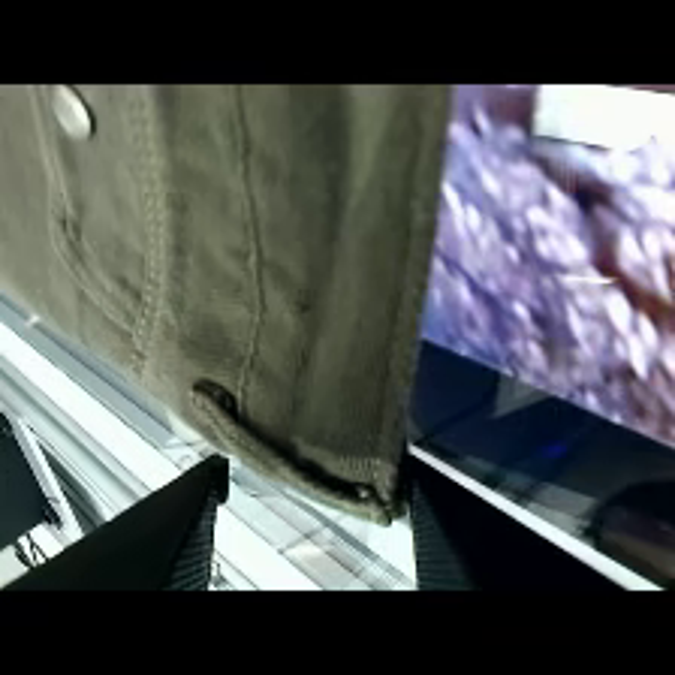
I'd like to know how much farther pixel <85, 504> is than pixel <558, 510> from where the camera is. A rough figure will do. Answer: 0.33 meters
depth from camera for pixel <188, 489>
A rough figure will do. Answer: 0.16 meters
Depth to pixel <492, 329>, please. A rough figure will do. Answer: 0.16 meters
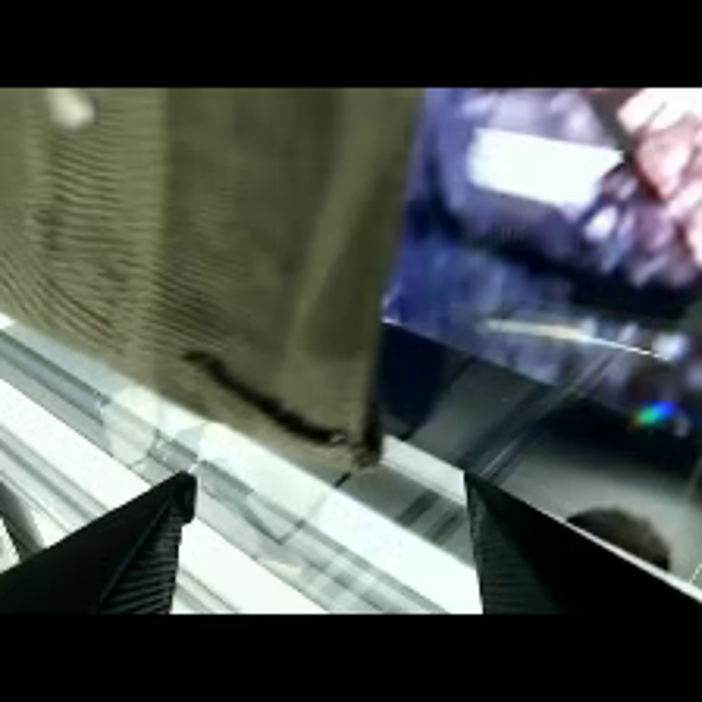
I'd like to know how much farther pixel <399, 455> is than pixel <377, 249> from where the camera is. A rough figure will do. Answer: 0.08 meters
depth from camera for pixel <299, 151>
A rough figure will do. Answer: 0.15 meters
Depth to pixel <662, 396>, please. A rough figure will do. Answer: 0.16 meters
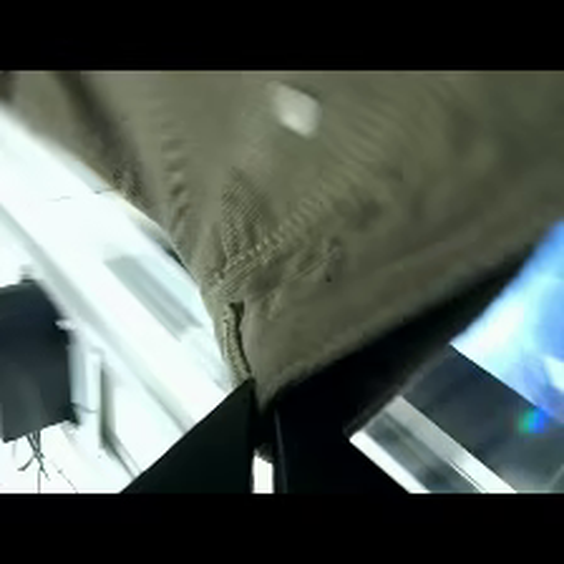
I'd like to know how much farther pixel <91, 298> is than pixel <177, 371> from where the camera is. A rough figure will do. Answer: 0.06 meters
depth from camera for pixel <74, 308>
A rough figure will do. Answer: 0.50 meters
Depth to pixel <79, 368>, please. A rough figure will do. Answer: 0.52 meters
